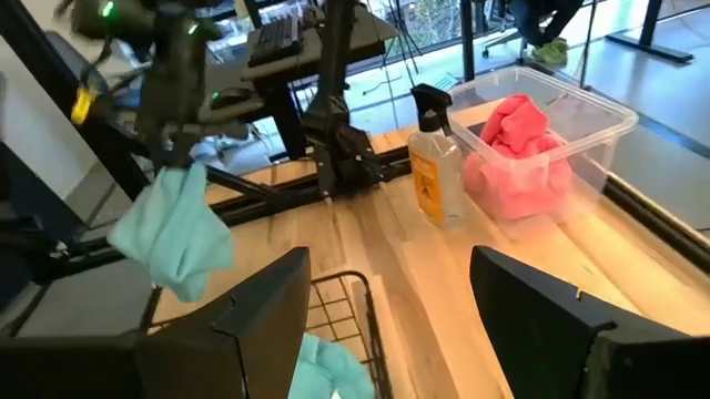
**Hand placement for shoving the small bottle at (435, 151) away from the gripper: left or right side of it, from the camera's view?**
Left.

**To tow the pink towel at (516, 194) toward the nearer side edge of the picture, do you pull it left?**
No.

